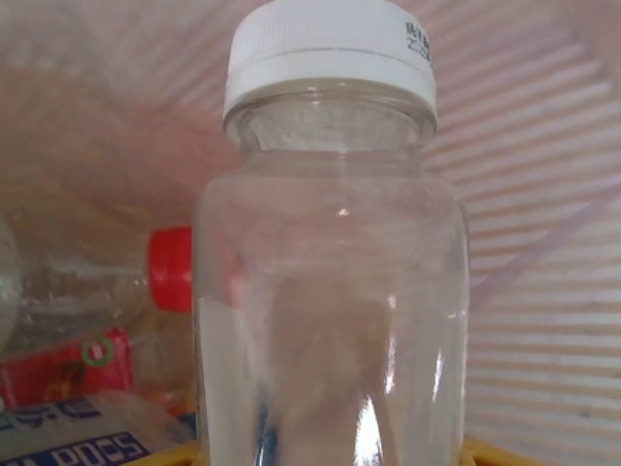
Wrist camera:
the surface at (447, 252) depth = 0.081 m
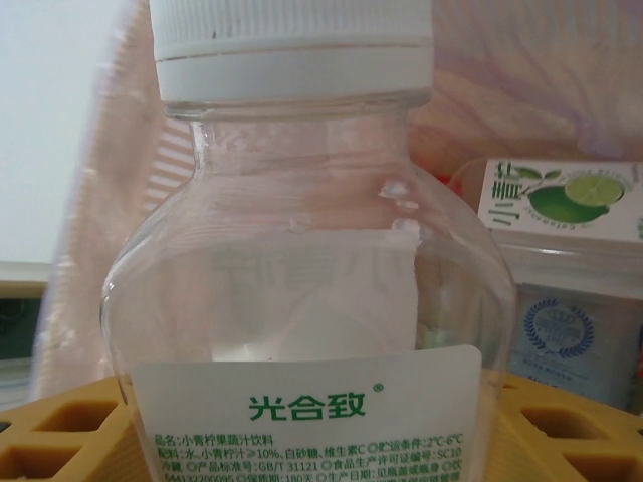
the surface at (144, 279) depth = 0.060 m
